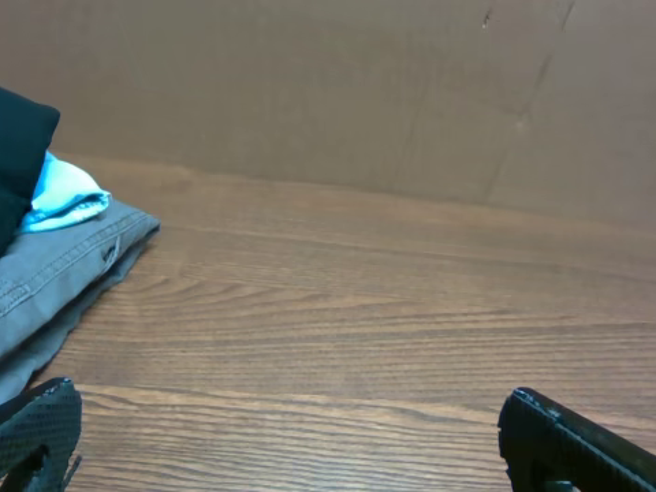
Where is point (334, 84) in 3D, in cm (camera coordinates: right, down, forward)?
(0.7, -20.1, 55.4)

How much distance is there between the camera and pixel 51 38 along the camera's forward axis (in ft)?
1.582

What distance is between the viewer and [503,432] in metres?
0.099

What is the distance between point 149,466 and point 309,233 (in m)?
0.310

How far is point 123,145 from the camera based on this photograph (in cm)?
56.2

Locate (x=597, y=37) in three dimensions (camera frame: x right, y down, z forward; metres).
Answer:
(0.329, -0.255, 0.565)

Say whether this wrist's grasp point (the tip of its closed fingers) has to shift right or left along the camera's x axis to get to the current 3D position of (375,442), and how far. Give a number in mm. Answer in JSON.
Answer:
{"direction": "right", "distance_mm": 38}

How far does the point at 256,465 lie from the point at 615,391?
30.7 cm

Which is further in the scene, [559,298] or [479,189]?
[479,189]

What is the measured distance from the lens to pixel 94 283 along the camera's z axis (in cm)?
33.2

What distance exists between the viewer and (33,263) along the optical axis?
277 mm

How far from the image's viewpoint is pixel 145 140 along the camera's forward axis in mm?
563

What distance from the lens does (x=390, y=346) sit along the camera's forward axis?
37.1 centimetres

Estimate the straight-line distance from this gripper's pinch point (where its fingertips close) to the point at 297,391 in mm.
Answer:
225

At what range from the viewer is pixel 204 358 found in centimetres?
31.5

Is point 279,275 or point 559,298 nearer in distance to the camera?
point 279,275

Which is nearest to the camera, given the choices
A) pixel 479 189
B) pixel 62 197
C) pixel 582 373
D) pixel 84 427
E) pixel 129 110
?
pixel 84 427

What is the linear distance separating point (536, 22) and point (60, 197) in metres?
0.553

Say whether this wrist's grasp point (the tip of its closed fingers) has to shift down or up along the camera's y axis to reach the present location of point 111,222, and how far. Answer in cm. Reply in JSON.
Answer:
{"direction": "up", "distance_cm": 5.3}

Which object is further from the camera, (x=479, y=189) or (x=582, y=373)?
(x=479, y=189)

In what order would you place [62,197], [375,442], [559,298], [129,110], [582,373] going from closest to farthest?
[375,442], [62,197], [582,373], [559,298], [129,110]

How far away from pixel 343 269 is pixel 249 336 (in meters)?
0.142

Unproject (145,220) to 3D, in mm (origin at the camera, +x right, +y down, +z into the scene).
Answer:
(-160, -22, 378)

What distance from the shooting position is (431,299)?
17.36 inches

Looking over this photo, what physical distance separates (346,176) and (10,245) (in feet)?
1.415

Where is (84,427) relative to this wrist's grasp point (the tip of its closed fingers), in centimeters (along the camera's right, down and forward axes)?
(-13.6, 7.3, 15.5)

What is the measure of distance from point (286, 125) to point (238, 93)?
7.2 cm
